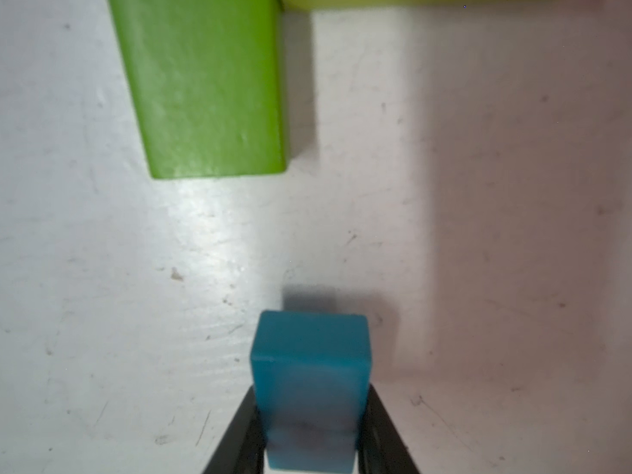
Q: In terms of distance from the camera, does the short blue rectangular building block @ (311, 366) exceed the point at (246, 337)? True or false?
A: False
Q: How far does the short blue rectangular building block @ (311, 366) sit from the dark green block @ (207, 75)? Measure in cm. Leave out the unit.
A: 6.4
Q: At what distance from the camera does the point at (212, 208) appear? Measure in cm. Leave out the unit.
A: 8.0
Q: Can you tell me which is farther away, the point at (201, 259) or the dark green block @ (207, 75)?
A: point at (201, 259)
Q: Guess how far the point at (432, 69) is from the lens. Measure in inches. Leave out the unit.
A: 2.6
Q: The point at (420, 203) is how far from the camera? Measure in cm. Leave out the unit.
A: 8.0
